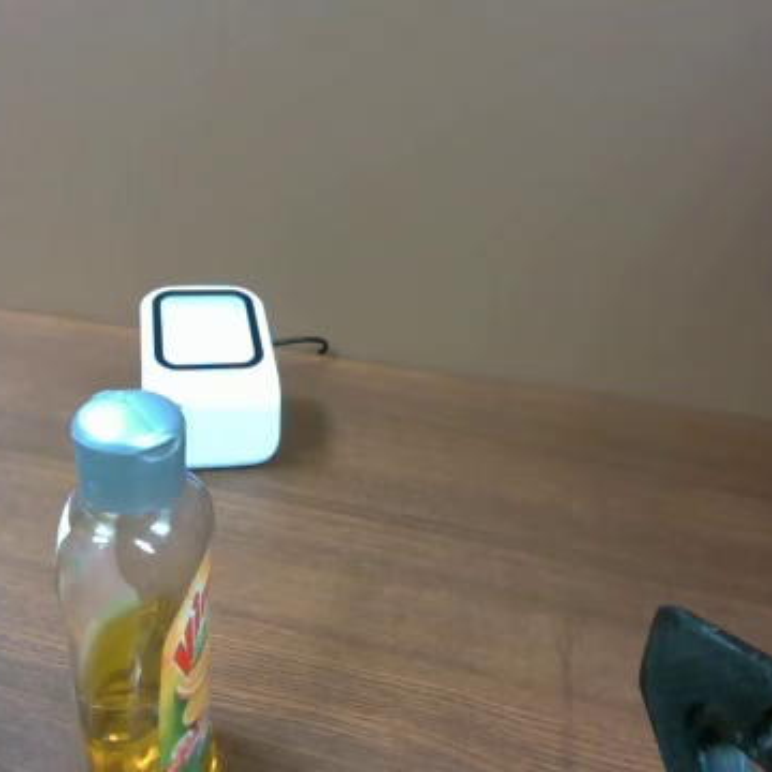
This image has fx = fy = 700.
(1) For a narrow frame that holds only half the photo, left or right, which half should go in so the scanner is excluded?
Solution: right
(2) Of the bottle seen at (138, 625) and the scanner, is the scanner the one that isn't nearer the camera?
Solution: yes
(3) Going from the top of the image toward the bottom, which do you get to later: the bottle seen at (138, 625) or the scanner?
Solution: the bottle
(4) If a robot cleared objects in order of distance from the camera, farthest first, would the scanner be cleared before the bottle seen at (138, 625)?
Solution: yes
